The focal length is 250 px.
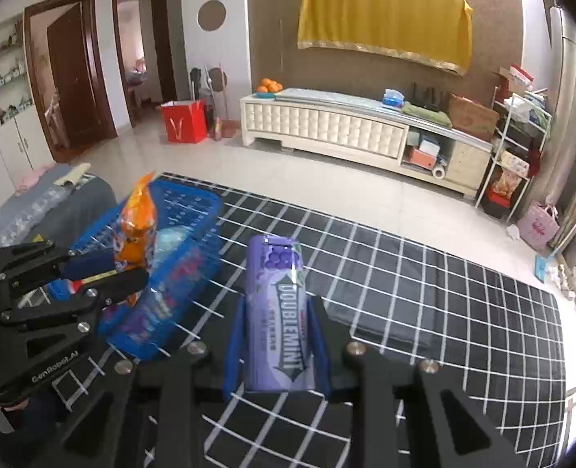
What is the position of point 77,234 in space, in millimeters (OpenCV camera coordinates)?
(-672, -3, 583)

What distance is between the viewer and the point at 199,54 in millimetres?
1595

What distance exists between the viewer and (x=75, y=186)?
619 millimetres

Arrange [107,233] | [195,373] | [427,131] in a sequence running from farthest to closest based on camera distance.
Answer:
[427,131]
[107,233]
[195,373]

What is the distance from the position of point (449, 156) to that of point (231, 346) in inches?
63.00

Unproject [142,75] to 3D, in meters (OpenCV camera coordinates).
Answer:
(-2.406, -2.696, 3.018)

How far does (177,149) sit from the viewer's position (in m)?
1.755

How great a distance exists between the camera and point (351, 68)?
53.68 inches

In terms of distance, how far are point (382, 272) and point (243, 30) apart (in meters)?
1.949

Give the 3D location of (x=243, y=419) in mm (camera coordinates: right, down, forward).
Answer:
(-48, 214, 225)

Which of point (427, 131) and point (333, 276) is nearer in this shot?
point (333, 276)

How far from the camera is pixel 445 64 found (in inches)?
40.35

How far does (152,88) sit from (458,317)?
13.588ft

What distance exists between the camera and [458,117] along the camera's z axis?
107.6 centimetres

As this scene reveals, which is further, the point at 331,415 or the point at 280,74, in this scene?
the point at 280,74

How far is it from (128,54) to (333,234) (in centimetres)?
453.8

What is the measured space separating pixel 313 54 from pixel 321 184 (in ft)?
3.182

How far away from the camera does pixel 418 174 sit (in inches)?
53.38

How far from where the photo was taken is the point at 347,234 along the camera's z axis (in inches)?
17.95

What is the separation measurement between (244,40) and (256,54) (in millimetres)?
153

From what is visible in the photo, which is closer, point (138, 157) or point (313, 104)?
point (313, 104)

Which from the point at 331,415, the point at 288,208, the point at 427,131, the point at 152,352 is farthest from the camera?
the point at 427,131

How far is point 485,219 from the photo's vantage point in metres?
1.169
